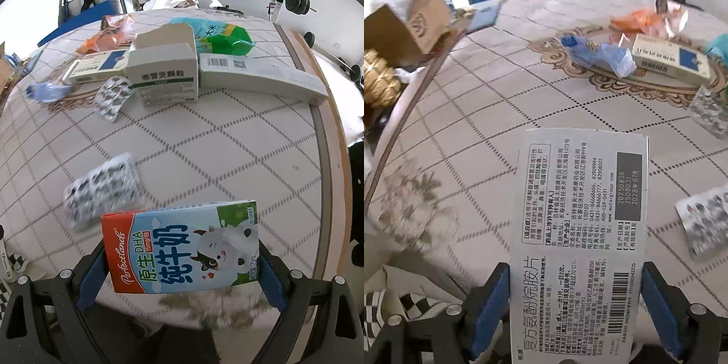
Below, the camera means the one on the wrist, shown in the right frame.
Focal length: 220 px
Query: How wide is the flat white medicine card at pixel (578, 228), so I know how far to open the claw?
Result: approx. 0.067 metres
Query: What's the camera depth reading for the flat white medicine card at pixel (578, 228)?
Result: approx. 0.106 metres
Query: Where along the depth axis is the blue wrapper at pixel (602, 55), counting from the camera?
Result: approx. 0.255 metres
